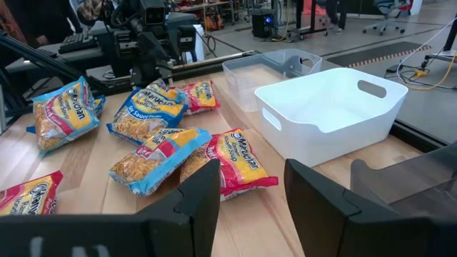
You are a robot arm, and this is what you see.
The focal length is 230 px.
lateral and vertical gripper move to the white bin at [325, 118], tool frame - right by 7 inches, then down by 3 inches
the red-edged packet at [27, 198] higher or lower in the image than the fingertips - lower
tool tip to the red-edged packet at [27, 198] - 13 inches
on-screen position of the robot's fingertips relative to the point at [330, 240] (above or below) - above
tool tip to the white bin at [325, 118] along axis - 12 inches
